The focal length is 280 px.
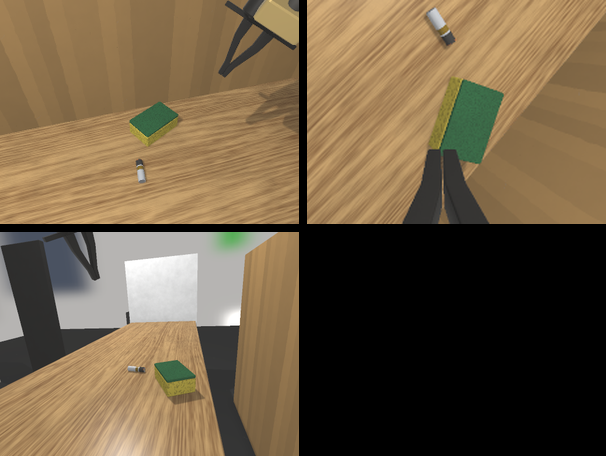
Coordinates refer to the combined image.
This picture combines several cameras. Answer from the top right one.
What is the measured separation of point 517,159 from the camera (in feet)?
2.785

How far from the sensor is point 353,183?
355 millimetres

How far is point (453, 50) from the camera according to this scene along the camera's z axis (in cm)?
37.3

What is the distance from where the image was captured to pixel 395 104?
1.163ft

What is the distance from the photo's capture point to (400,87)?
13.87 inches

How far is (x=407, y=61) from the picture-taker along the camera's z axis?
348 mm

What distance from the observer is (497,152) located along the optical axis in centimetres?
91.6
